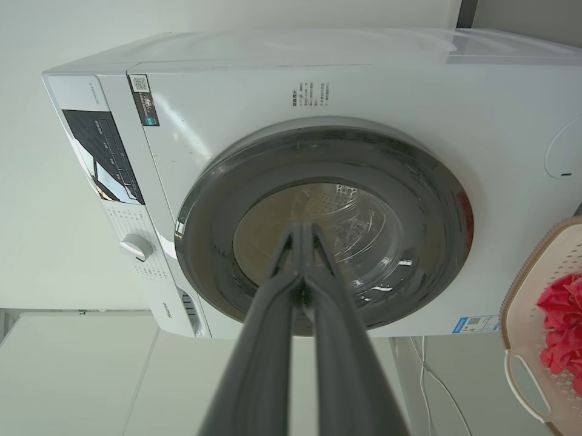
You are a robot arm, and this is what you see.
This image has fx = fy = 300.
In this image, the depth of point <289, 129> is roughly 37.1 centimetres.
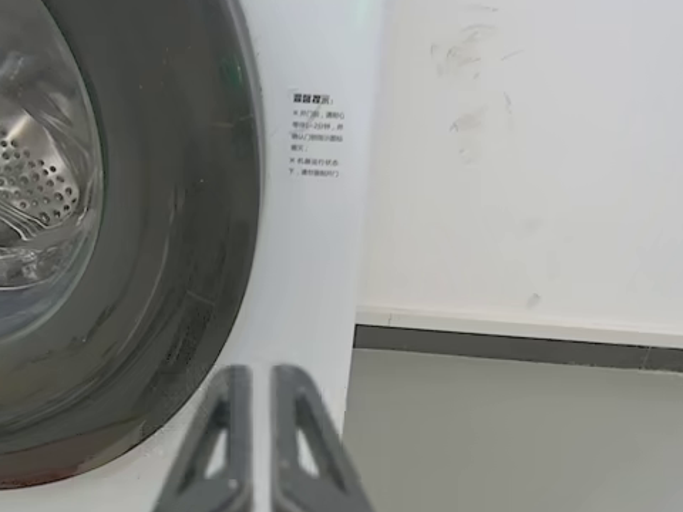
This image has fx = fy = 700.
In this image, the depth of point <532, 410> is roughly 104.5 centimetres.
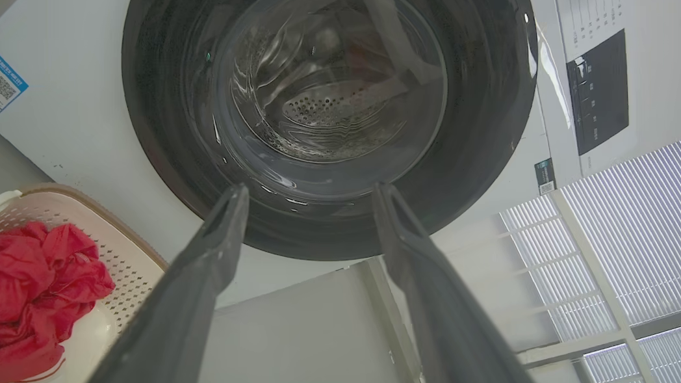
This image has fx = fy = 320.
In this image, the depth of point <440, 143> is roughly 43.5 centimetres.
